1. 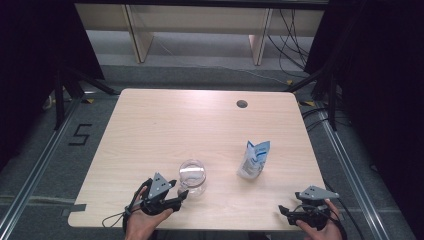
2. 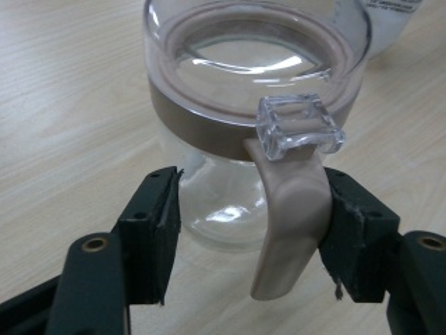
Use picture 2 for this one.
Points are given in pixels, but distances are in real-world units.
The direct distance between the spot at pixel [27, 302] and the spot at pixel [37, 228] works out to 12.2 cm.
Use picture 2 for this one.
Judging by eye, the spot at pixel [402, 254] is 6.7 cm from the camera.
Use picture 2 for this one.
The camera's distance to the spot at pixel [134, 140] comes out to 20.9 cm.
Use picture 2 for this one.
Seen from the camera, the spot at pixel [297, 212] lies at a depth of 8.0 cm.
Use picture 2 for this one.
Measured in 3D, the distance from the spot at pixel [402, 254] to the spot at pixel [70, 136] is 20.8 cm.
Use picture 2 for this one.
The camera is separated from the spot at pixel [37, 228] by 16.8 cm.
